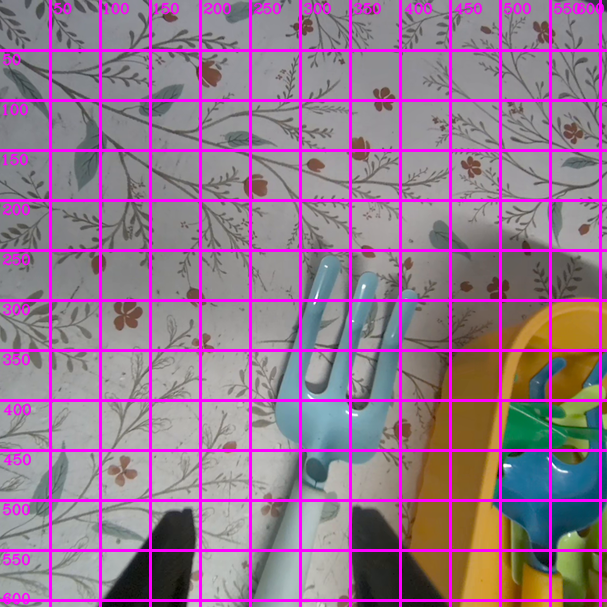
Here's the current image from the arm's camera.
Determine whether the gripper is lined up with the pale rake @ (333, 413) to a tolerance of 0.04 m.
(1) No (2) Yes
1
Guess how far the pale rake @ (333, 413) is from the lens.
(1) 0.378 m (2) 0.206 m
2
